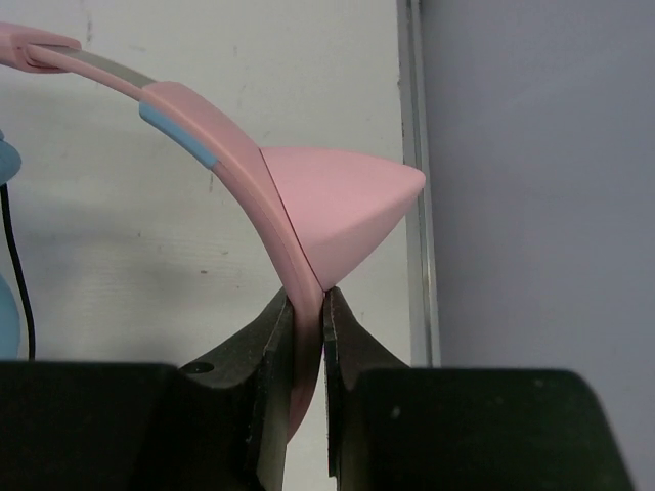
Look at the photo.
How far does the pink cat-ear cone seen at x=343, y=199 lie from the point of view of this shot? 12.1 cm
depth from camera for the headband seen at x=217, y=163 10.9 cm
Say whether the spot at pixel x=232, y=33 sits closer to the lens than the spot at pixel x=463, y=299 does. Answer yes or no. yes
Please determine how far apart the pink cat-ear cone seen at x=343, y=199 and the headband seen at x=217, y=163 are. 3.8 cm
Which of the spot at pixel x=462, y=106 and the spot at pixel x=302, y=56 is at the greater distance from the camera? the spot at pixel x=462, y=106
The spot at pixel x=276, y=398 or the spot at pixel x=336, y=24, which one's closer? the spot at pixel x=276, y=398
